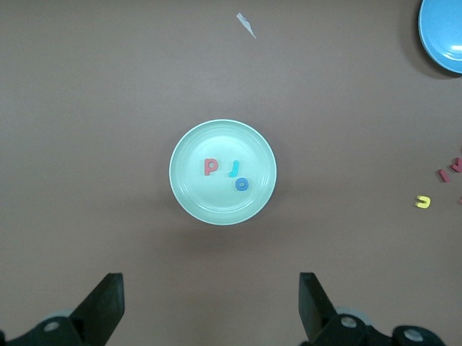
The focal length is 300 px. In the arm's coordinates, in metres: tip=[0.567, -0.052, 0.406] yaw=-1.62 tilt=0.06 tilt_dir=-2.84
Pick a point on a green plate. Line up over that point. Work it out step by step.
Green plate: at (222, 167)
Where the gripper would land: (221, 168)
Error right in the image ~ 0.004 m
Error up in the image ~ 0.001 m
Image right, in the arm's axes = (cos(yaw), sin(yaw)) = (cos(-1.62), sin(-1.62)) = (-0.049, -0.999)
Image up, in the arm's axes = (-sin(yaw), cos(yaw)) = (0.999, -0.049)
Move = error right * image right + error up * image up = 0.004 * (-0.049, -0.999) + 0.001 * (0.999, -0.049) = (0.001, -0.004) m
Goal = tip + move = (0.567, -0.052) + (0.001, -0.004) = (0.568, -0.056) m
Length of the move = sqrt(0.001**2 + (-0.004)**2) = 0.004 m
Lined up already (within 0.02 m)? 0.004 < 0.02, so yes
